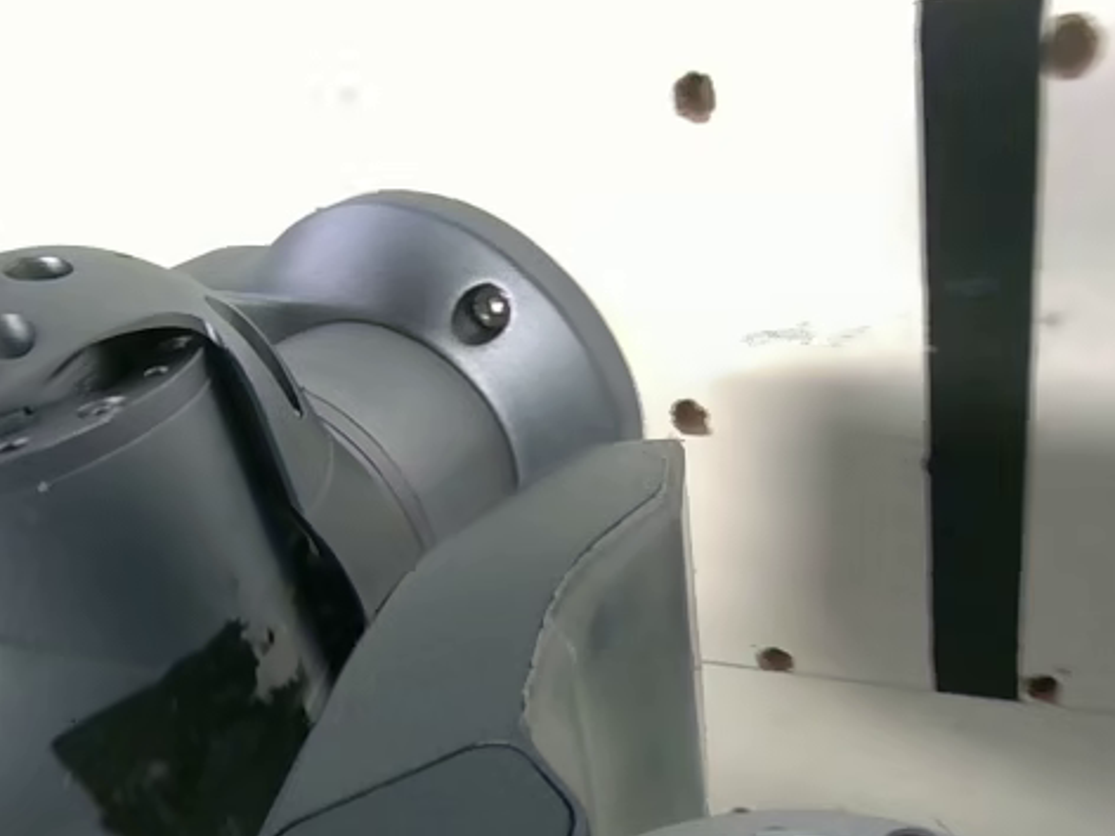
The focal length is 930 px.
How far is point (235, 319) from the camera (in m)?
0.14
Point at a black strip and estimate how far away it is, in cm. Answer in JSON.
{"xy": [976, 348], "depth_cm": 17.8}
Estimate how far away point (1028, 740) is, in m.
0.23
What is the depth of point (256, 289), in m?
0.20
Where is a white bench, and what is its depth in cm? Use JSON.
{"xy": [811, 230], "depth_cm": 17.6}
